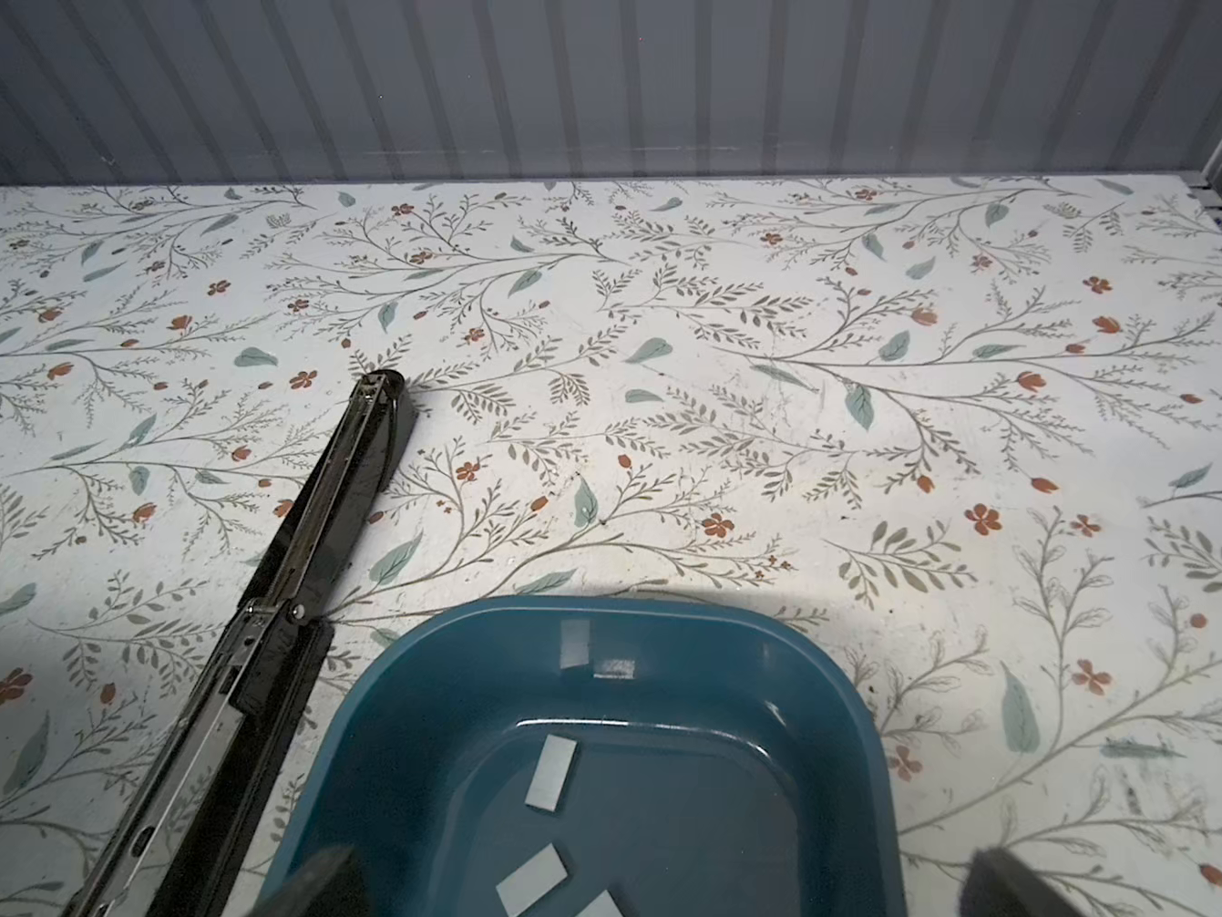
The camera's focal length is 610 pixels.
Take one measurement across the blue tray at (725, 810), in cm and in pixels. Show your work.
Real size ~ 16.5 cm
Opposite edges: (281, 845), (895, 845)
Apparent size = 895 - 281 = 614 px
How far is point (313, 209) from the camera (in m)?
0.509
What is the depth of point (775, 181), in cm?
49.4
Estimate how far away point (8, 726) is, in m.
0.264
